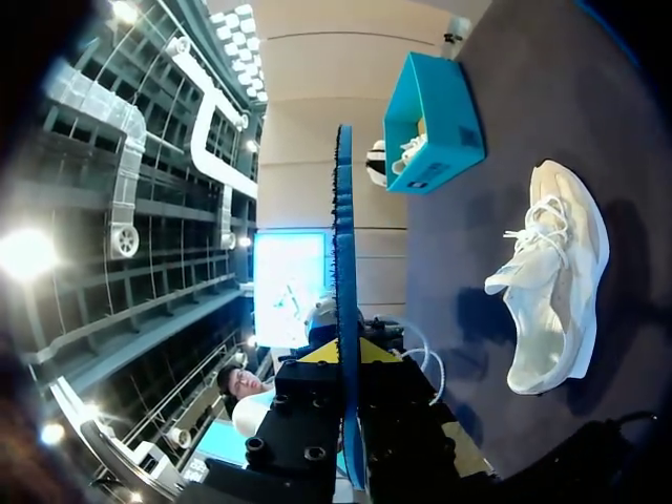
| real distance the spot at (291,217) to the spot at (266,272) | 0.57 meters |
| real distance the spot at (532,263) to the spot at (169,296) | 7.08 meters |
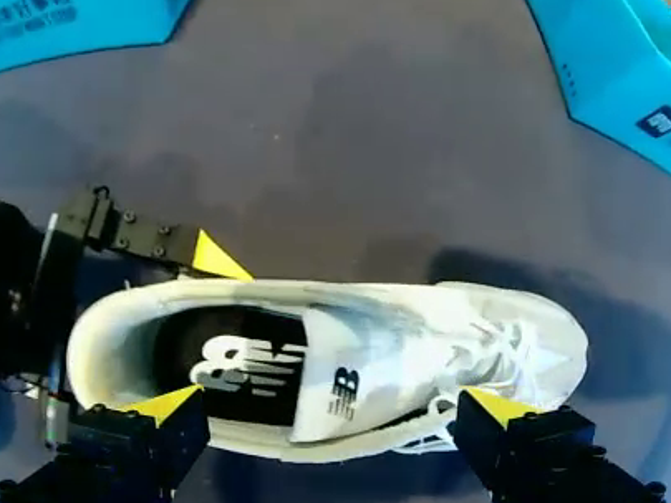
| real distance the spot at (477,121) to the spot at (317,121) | 0.14 meters |
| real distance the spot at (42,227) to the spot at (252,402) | 0.21 meters |
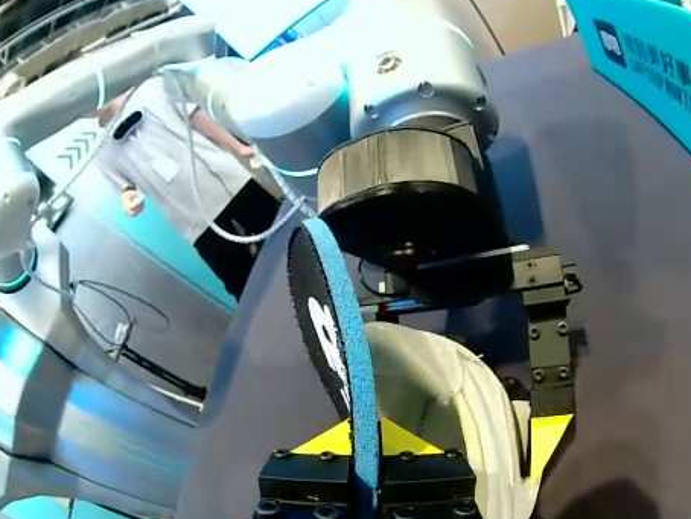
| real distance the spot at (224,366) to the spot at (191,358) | 2.01 meters |
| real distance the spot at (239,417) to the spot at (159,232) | 2.22 meters |
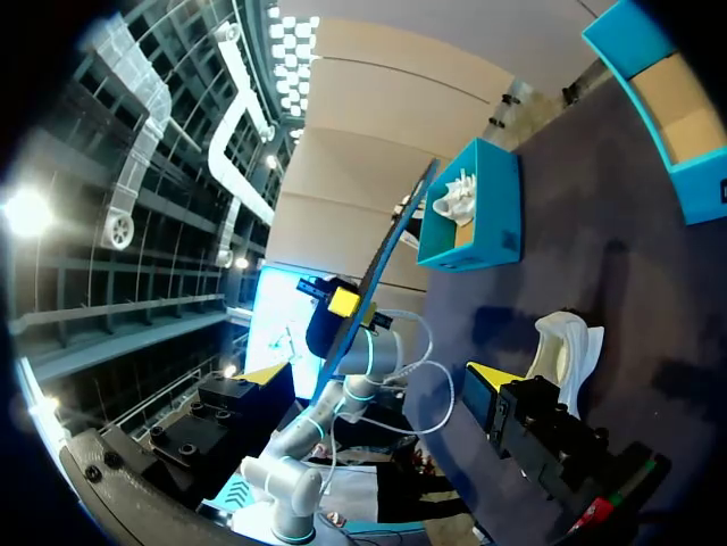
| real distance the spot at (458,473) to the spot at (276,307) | 1.74 meters |
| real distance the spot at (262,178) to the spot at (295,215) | 4.28 meters |
